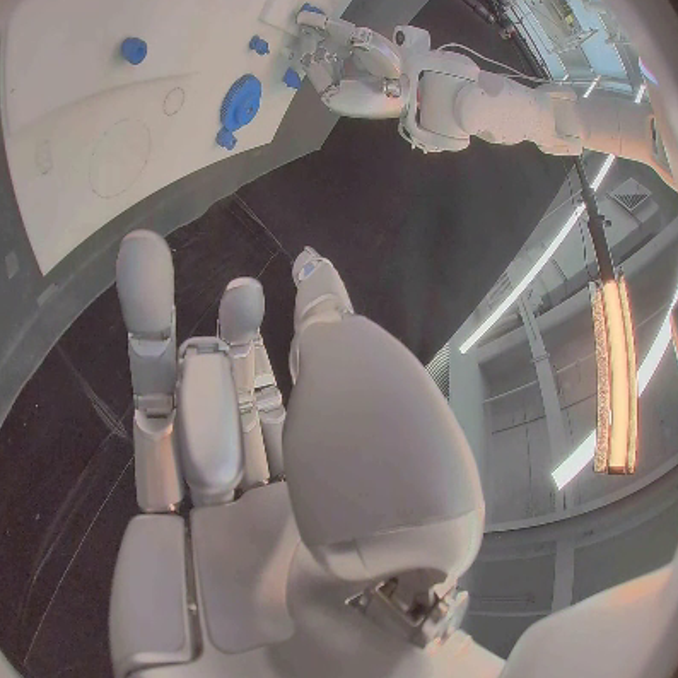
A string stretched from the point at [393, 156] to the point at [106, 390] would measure 123 centimetres.
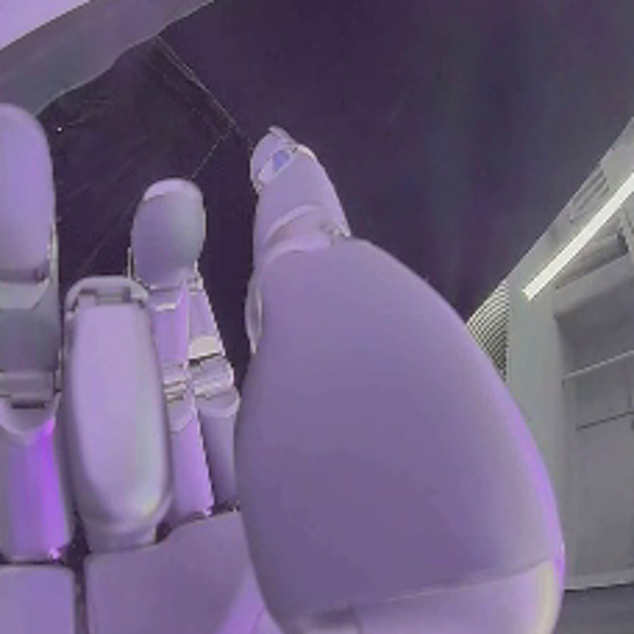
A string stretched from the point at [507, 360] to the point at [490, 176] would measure 106 centimetres.
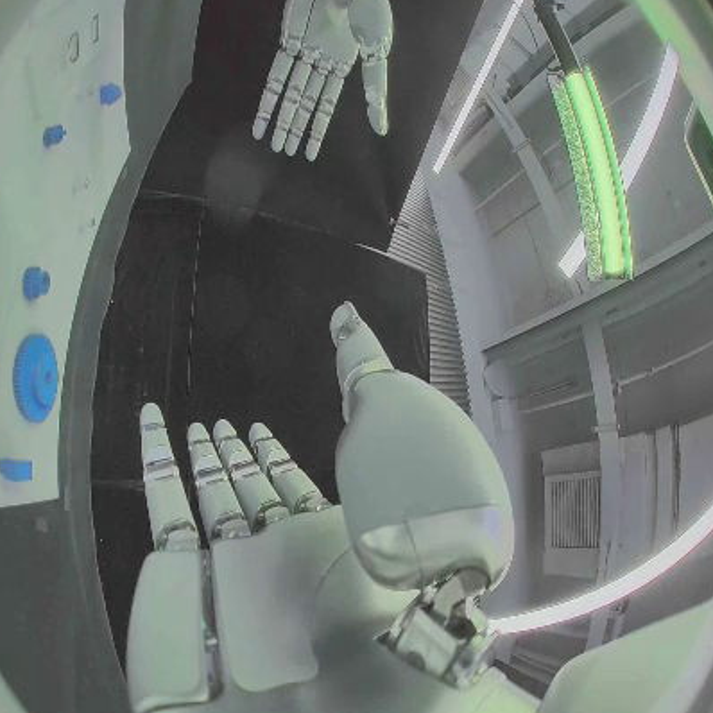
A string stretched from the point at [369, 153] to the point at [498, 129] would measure 224 centimetres.
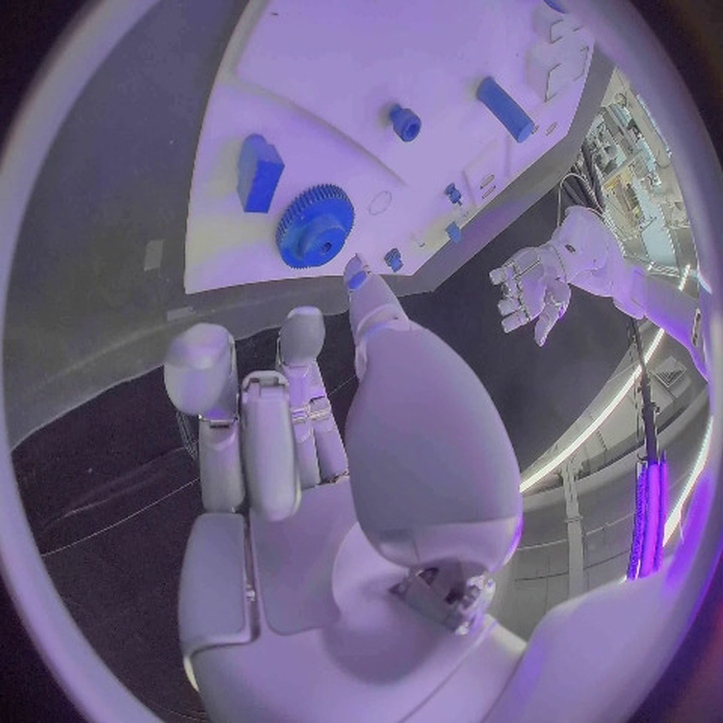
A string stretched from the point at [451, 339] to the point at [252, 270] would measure 96 centimetres.
